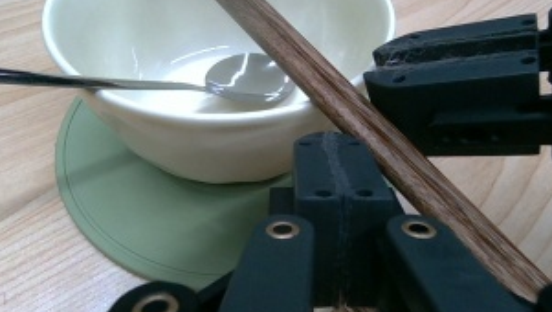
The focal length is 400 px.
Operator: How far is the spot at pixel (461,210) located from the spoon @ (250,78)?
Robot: Measured point to point, the spot at pixel (461,210) and the spoon @ (250,78) are 18.1 centimeters apart.
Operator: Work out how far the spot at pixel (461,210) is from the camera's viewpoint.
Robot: Measured from the camera, the spot at pixel (461,210) is 9.2 centimeters away.
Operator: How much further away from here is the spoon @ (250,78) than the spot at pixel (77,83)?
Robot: The front-to-back separation from the spot at pixel (77,83) back to the spoon @ (250,78) is 10.7 centimeters.
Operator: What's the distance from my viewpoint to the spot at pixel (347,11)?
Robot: In camera coordinates, the spot at pixel (347,11) has a depth of 21.9 centimeters.
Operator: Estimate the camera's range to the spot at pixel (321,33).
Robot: Looking through the camera, the spot at pixel (321,33) is about 23.6 centimeters away.
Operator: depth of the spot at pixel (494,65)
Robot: The camera sees the spot at pixel (494,65) at a depth of 12.3 centimeters.
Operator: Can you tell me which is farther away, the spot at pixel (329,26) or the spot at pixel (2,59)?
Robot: For the spot at pixel (329,26) versus the spot at pixel (2,59), the deeper object is the spot at pixel (2,59).
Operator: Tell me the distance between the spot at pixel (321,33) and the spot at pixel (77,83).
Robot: distance from the spot at pixel (321,33) to the spot at pixel (77,83) is roughly 14.3 centimeters
